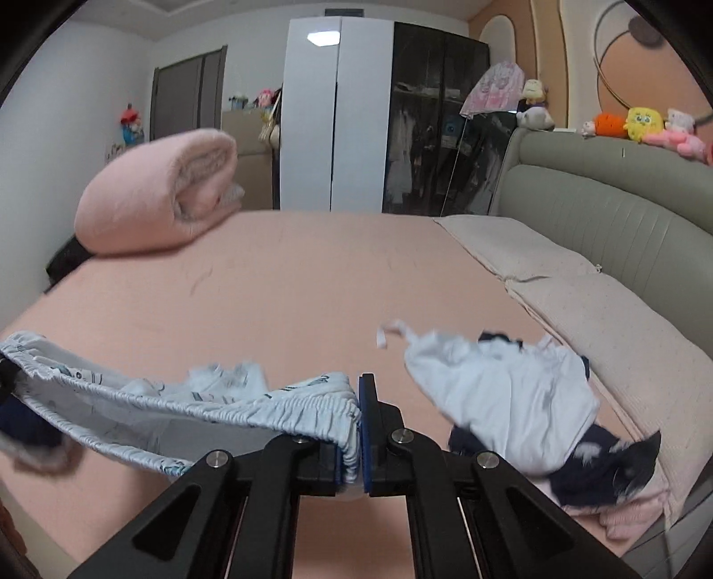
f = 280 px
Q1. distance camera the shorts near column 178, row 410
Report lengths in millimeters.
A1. around 92 mm

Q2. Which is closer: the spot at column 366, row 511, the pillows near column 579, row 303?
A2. the spot at column 366, row 511

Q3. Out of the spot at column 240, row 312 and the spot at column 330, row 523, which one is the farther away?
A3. the spot at column 240, row 312

